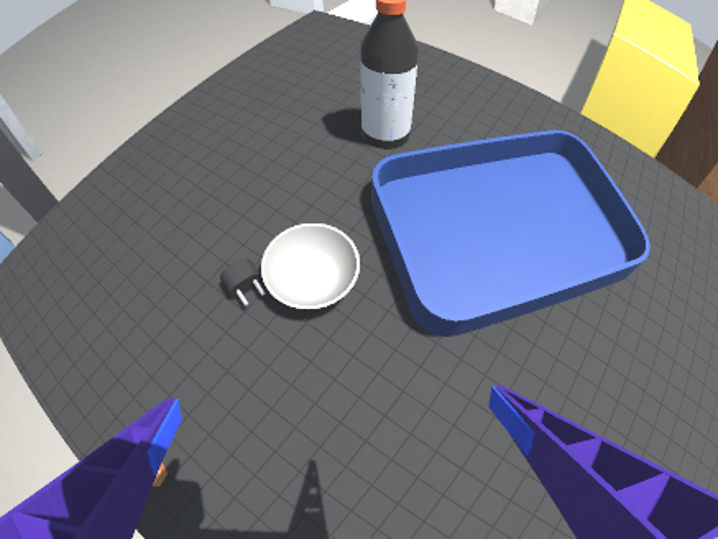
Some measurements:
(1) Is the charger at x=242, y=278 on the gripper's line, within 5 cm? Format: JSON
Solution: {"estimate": false}
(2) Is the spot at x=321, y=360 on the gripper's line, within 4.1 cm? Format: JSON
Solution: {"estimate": false}
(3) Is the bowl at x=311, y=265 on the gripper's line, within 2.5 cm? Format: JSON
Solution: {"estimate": true}
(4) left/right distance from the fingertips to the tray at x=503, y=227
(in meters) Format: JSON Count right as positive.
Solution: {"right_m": 0.207}
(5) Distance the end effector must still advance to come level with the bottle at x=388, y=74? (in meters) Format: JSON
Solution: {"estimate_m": 0.310}
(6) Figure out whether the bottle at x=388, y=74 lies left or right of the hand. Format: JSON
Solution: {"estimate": "right"}
